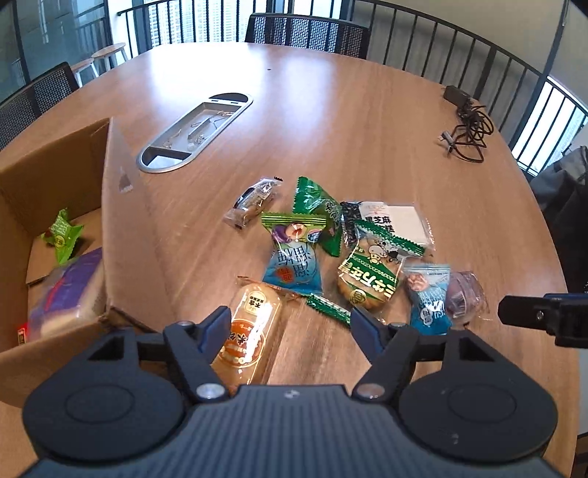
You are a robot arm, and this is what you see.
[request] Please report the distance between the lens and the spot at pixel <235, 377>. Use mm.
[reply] 151 millimetres
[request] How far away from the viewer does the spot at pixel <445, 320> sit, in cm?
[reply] 19.0 centimetres
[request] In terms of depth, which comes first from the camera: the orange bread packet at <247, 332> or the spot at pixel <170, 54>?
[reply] the orange bread packet at <247, 332>
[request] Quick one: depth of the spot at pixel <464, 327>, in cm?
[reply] 20.1 centimetres
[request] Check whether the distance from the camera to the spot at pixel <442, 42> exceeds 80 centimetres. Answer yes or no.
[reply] yes
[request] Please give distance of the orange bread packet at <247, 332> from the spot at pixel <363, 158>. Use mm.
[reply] 270 millimetres
